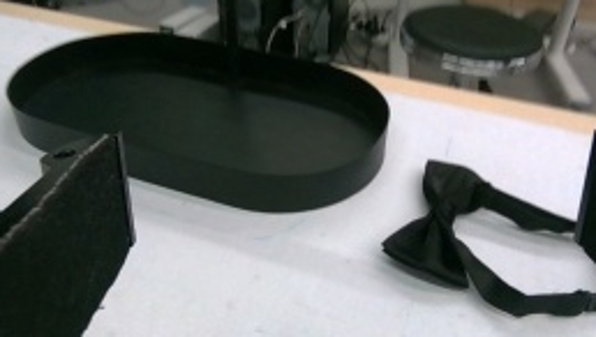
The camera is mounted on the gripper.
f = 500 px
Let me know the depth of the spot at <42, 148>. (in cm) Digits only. 35.3
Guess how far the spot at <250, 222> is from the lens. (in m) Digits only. 0.307
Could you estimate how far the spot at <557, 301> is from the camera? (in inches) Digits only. 9.8
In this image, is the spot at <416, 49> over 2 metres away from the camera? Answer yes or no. no
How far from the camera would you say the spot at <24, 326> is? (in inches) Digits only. 2.5
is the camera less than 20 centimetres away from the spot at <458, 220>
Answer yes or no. no
